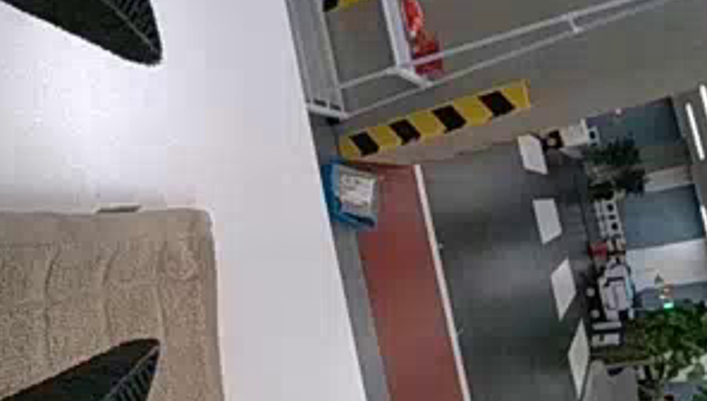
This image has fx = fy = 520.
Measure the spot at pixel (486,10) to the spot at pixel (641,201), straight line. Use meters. 12.51
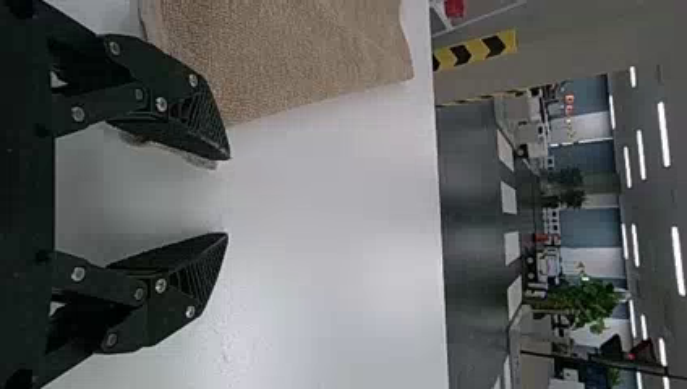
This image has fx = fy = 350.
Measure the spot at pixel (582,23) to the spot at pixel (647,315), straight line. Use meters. 10.65
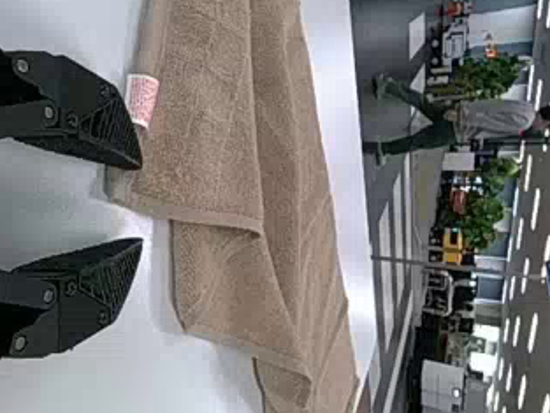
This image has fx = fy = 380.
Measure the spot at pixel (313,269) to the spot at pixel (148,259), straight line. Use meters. 0.24
